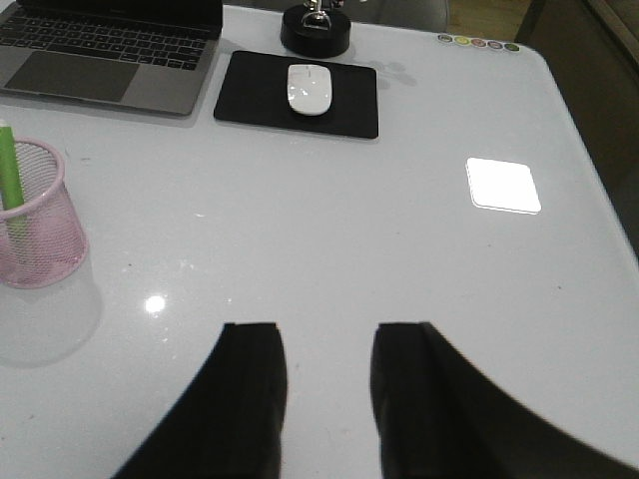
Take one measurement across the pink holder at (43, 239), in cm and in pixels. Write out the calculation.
Actual size ≈ 12.2 cm
Edge pixels: (43, 144), (43, 285)
Apparent size = 285 − 144 = 141 px
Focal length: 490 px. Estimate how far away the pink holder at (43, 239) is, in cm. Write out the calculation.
Depth = focal length × actual size ÷ apparent size = 490 × 12.2 ÷ 141 = 42.4 cm
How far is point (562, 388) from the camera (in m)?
0.425
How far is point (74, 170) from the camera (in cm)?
52.8
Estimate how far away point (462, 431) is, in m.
0.077
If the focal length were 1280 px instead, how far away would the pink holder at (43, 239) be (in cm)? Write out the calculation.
Depth = focal length × actual size ÷ apparent size = 1280 × 12.2 ÷ 141 = 110.8 cm
